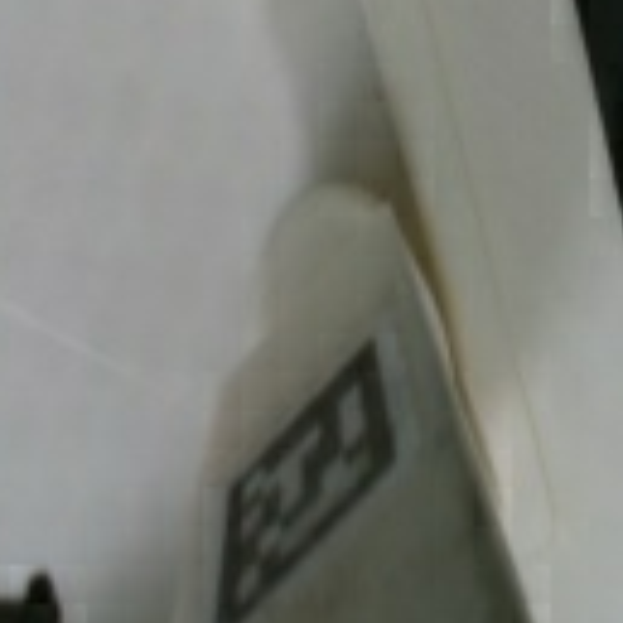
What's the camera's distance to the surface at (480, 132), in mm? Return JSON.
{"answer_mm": 114}
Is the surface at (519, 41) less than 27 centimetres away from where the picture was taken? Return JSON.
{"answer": true}
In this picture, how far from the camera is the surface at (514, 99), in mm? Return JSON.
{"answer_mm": 113}
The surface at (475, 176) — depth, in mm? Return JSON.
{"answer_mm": 115}
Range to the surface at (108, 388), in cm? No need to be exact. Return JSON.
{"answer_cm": 14}
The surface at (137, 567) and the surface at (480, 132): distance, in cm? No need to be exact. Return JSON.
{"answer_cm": 8}
